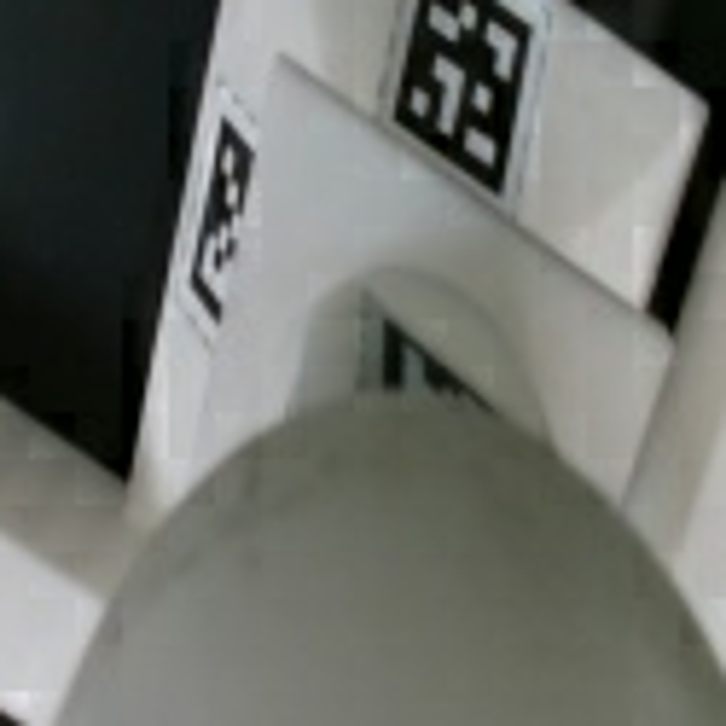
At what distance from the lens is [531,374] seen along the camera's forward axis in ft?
0.402

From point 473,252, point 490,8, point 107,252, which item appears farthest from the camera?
point 107,252

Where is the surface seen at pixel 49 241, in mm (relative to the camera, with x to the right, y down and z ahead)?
(-65, -14, 188)

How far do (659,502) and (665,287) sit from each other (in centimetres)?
3.0

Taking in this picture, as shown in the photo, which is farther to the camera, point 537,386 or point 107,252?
point 107,252

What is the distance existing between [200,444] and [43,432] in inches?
3.17

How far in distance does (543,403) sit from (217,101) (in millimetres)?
79

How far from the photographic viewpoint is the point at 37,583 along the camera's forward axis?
0.172 m

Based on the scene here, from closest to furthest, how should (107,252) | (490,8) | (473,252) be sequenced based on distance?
1. (473,252)
2. (490,8)
3. (107,252)

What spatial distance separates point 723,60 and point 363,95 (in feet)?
0.228

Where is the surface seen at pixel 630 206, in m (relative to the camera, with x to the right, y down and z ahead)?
(0.047, -0.015, 0.166)

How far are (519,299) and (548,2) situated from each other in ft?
0.186

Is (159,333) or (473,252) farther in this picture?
(159,333)

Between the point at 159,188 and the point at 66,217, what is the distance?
0.065 ft

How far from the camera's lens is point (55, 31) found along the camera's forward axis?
0.593 feet

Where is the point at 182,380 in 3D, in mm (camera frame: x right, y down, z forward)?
(-36, 2, 183)

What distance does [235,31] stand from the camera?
0.562ft

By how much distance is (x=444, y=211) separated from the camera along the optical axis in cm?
12.0

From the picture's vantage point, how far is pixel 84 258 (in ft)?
0.618

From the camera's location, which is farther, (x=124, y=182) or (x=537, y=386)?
(x=124, y=182)

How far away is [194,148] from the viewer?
178 mm

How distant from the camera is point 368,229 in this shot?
121 millimetres

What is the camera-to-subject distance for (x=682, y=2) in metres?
0.176
